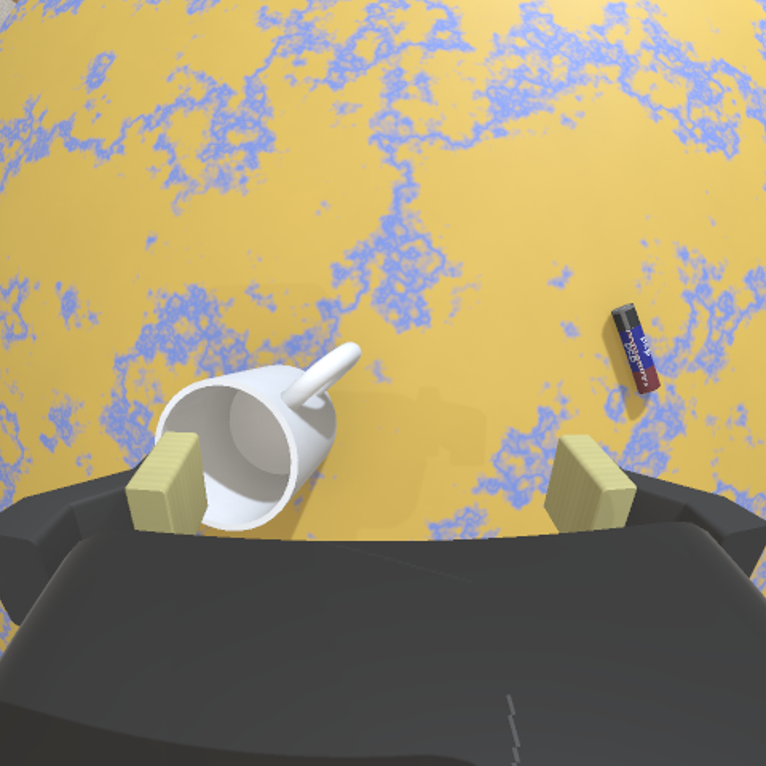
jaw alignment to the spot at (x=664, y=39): right 20 centimetres, up 20 centimetres
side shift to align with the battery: right 15 centimetres
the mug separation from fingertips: 18 centimetres
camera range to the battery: 24 centimetres
